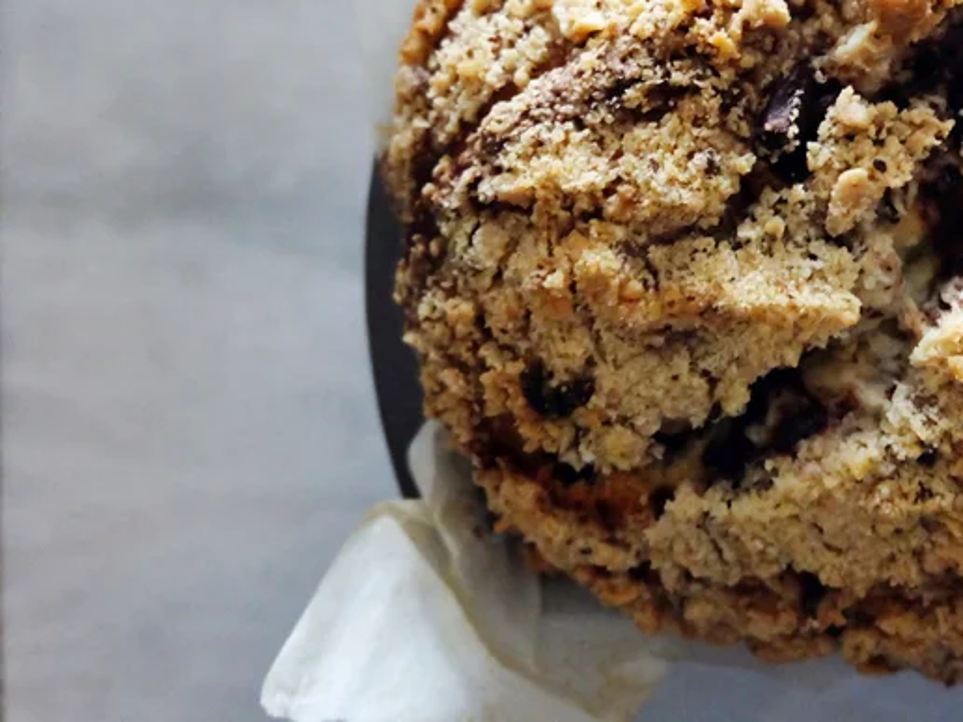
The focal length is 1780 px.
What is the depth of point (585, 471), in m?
0.255
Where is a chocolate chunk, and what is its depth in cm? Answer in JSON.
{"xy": [764, 426], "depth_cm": 24.8}
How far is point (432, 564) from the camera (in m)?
0.275
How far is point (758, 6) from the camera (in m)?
0.232
